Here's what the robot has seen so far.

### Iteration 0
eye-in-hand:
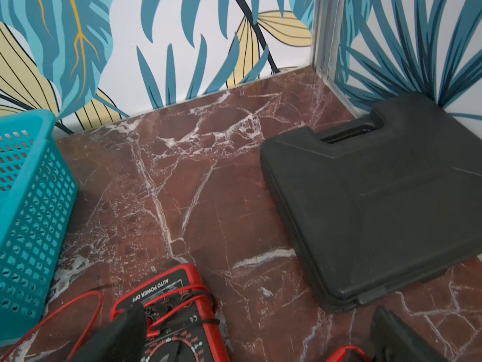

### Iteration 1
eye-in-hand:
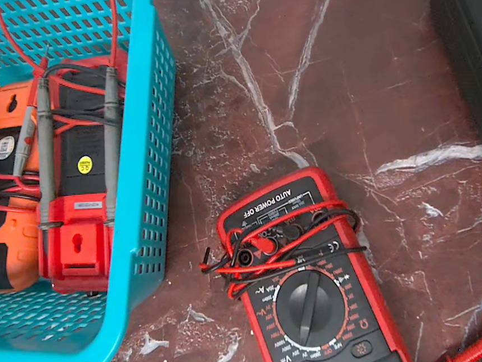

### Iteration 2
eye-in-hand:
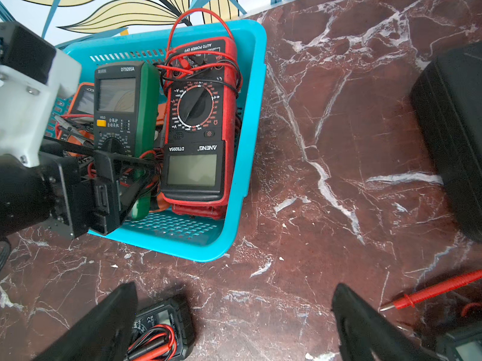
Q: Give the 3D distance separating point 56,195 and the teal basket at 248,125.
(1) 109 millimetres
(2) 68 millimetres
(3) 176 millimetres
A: 3
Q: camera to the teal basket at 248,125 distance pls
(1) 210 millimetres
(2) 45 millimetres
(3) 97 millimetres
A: 1
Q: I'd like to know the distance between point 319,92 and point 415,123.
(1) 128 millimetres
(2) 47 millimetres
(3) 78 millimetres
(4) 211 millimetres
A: 1
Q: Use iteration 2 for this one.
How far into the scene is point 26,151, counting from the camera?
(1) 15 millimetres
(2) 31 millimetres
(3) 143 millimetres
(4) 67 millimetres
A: 3
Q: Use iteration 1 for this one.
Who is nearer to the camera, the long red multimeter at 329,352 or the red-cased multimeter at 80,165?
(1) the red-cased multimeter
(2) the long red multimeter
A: 2
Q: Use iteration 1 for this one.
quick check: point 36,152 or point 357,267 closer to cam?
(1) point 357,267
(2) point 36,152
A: 1
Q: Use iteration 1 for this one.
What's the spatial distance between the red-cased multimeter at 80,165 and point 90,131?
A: 25 millimetres
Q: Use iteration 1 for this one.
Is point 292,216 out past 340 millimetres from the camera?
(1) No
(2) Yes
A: 1
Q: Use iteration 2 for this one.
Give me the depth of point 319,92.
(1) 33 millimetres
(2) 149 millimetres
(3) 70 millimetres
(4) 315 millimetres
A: 4
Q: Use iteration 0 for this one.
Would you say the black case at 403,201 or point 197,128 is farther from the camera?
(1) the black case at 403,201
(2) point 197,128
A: 2
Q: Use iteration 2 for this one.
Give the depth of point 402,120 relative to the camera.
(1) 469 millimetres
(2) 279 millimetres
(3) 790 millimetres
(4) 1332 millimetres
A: 2
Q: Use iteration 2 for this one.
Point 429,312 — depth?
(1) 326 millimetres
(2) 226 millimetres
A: 2
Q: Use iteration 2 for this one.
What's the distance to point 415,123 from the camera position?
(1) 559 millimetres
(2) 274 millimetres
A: 2
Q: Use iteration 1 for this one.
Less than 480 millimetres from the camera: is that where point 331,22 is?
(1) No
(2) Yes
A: 2
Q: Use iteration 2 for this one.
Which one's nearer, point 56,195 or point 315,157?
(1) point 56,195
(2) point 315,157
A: 1
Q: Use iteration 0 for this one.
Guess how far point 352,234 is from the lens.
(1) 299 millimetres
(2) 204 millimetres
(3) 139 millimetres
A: 2
